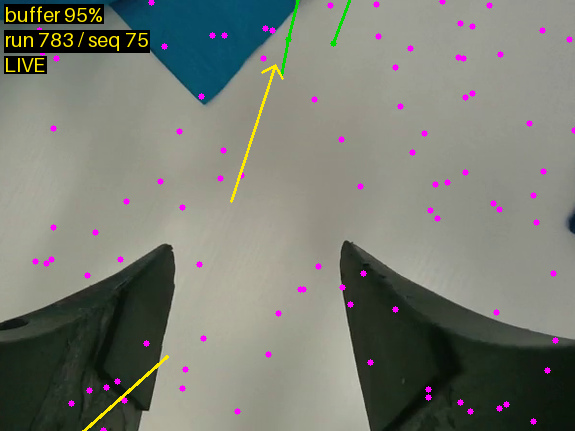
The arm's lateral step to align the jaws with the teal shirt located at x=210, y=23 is 51 mm to the left.
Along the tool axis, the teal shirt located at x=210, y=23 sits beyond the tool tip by 284 mm.
